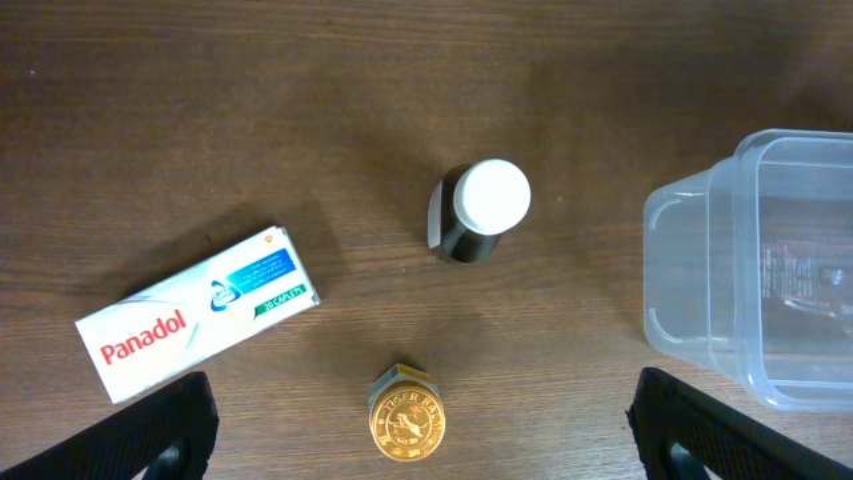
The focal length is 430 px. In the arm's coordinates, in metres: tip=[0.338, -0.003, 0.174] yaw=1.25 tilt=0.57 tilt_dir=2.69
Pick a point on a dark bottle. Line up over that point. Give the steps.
Dark bottle: pixel (481, 195)
Going straight down, the gripper lands at: (400, 323)
Offset right in the image ≈ 0.029 m
Offset up in the image ≈ 0.061 m
Image right, in the arm's axes = (cos(yaw), sin(yaw)) = (cos(1.25), sin(1.25)) = (0.315, 0.949)
Image up, in the arm's axes = (-sin(yaw), cos(yaw)) = (-0.949, 0.315)
Move = offset right * image right + offset up * image up = 0.029 * (0.315, 0.949) + 0.061 * (-0.949, 0.315) = (-0.049, 0.047) m
New position = tip + move = (0.338, -0.003) + (-0.049, 0.047) = (0.289, 0.044) m
Distance to move = sqrt((-0.049)^2 + 0.047^2) = 0.068 m
Lined up already (within 0.02 m)? 0.068 >= 0.02, so no
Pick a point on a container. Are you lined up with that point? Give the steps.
Container: pixel (748, 272)
Going straight down, the gripper lands at: (400, 323)
Offset right in the image ≈ 0.165 m
Offset up in the image ≈ 0.033 m
Image right, in the arm's axes = (cos(yaw), sin(yaw)) = (cos(1.25), sin(1.25)) = (0.315, 0.949)
Image up, in the arm's axes = (-sin(yaw), cos(yaw)) = (-0.949, 0.315)
Move = offset right * image right + offset up * image up = 0.165 * (0.315, 0.949) + 0.033 * (-0.949, 0.315) = (0.021, 0.167) m
New position = tip + move = (0.338, -0.003) + (0.021, 0.167) = (0.359, 0.164) m
Distance to move = sqrt(0.021^2 + 0.167^2) = 0.168 m
Lined up (within 0.02 m)? 0.168 >= 0.02, so no
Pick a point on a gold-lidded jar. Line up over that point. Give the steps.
Gold-lidded jar: pixel (407, 408)
Going straight down, the gripper lands at: (400, 323)
Offset right in the image ≈ 0.003 m
Offset up in the image ≈ -0.040 m
Image right, in the arm's axes = (cos(yaw), sin(yaw)) = (cos(1.25), sin(1.25)) = (0.315, 0.949)
Image up, in the arm's axes = (-sin(yaw), cos(yaw)) = (-0.949, 0.315)
Move = offset right * image right + offset up * image up = 0.003 * (0.315, 0.949) + (-0.040) * (-0.949, 0.315) = (0.039, -0.010) m
New position = tip + move = (0.338, -0.003) + (0.039, -0.010) = (0.377, -0.013) m
Distance to move = sqrt(0.039^2 + (-0.010)^2) = 0.040 m
Lined up already (within 0.02 m)? 0.040 >= 0.02, so no
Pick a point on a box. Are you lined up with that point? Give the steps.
Box: pixel (247, 288)
Going straight down, the gripper lands at: (400, 323)
Offset right in the image ≈ -0.087 m
Offset up in the image ≈ 0.021 m
Image right, in the arm's axes = (cos(yaw), sin(yaw)) = (cos(1.25), sin(1.25)) = (0.315, 0.949)
Image up, in the arm's axes = (-sin(yaw), cos(yaw)) = (-0.949, 0.315)
Move = offset right * image right + offset up * image up = -0.087 * (0.315, 0.949) + 0.021 * (-0.949, 0.315) = (-0.047, -0.076) m
New position = tip + move = (0.338, -0.003) + (-0.047, -0.076) = (0.291, -0.079) m
Distance to move = sqrt((-0.047)^2 + (-0.076)^2) = 0.089 m
Lined up (within 0.02 m)? 0.089 >= 0.02, so no
